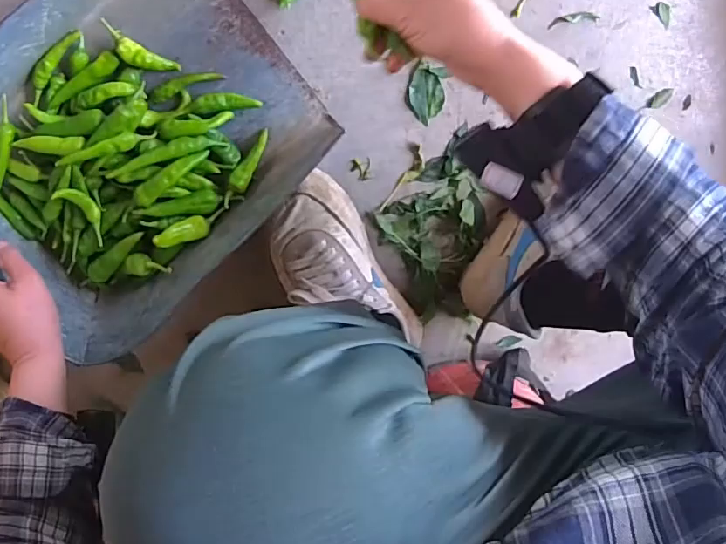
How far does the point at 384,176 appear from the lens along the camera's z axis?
52.8 centimetres

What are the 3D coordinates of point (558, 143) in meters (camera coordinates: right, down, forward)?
(0.115, -0.075, 0.294)

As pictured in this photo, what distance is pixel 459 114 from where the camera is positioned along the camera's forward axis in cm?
51.4

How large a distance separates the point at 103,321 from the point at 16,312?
126 millimetres

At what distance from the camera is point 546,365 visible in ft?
2.30

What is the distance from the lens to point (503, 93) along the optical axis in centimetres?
31.2

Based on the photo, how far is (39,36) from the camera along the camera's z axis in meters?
0.36

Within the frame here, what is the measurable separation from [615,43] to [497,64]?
1.053 ft

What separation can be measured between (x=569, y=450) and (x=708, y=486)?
124 millimetres

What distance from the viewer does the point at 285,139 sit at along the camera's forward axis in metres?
0.49

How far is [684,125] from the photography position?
1.875 feet

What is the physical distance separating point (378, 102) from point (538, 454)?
352mm

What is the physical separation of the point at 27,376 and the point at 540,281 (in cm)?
47.4

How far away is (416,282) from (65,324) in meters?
0.37

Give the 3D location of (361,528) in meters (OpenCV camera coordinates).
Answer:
(-0.001, 0.068, 0.131)

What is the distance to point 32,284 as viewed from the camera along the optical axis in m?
0.36

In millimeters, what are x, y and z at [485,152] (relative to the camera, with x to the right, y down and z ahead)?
(76, -74, 321)

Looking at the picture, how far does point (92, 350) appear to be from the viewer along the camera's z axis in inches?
17.23
